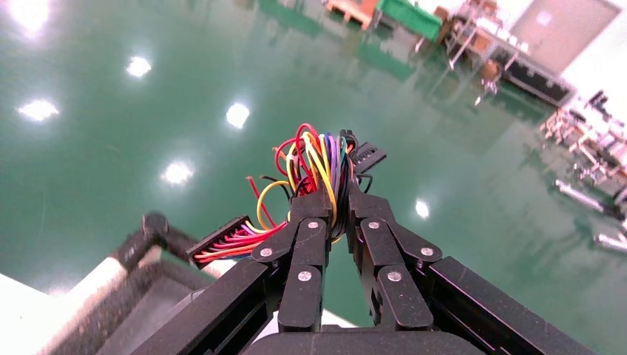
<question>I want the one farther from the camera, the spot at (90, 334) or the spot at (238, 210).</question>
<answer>the spot at (238, 210)</answer>
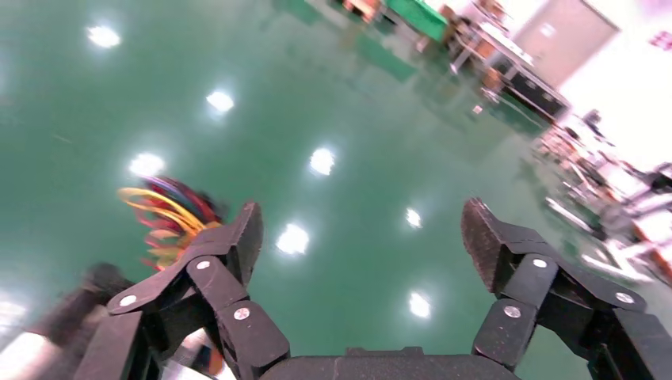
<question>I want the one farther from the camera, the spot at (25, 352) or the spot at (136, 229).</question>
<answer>the spot at (136, 229)</answer>
